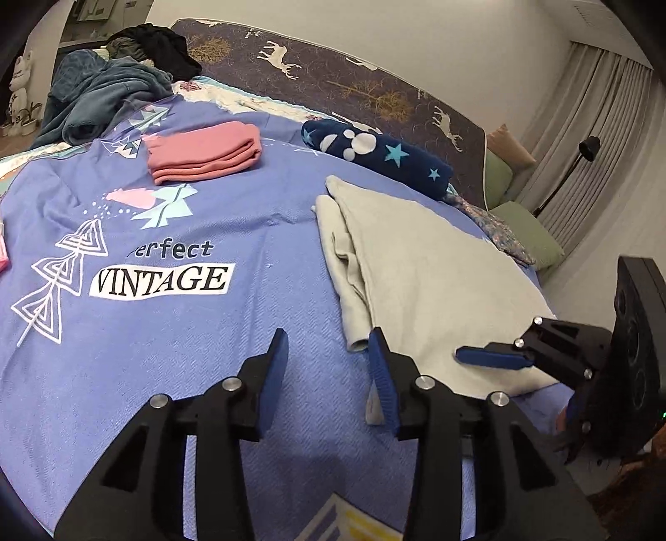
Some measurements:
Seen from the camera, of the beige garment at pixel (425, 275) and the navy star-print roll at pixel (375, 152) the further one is the navy star-print roll.
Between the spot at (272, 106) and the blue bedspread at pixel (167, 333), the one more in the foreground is the blue bedspread at pixel (167, 333).
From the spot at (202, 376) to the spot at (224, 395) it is 0.08m.
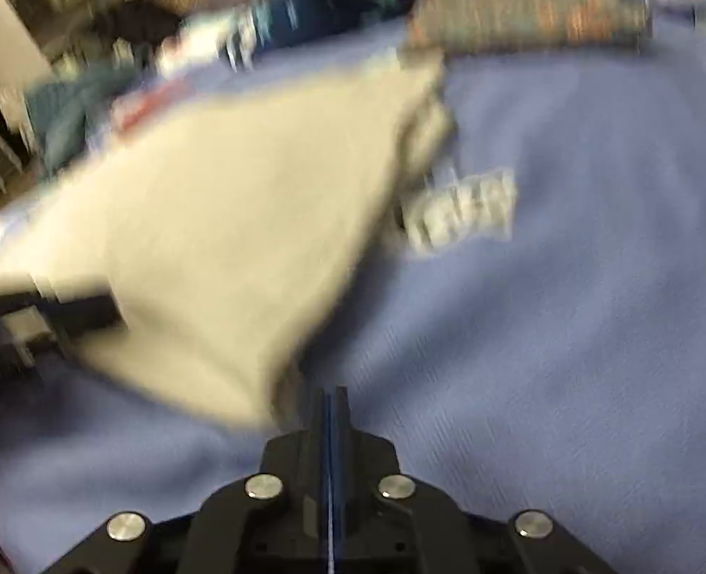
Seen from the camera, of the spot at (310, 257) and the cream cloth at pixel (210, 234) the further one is the cream cloth at pixel (210, 234).
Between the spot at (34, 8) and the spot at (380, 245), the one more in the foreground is the spot at (380, 245).
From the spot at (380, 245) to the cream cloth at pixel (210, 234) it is 0.11m.
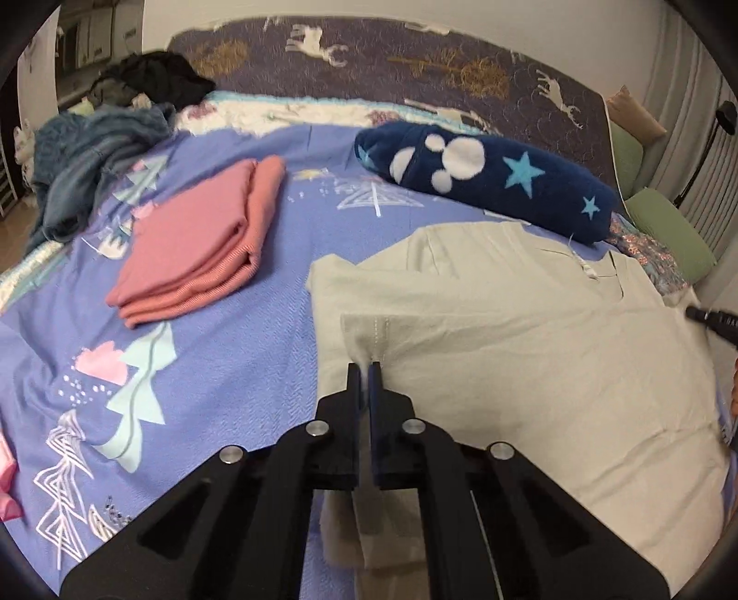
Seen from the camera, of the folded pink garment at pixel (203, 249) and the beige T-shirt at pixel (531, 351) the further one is the folded pink garment.
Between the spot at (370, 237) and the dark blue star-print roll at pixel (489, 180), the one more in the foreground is the spot at (370, 237).
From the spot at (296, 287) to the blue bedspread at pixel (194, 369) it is 0.10m.
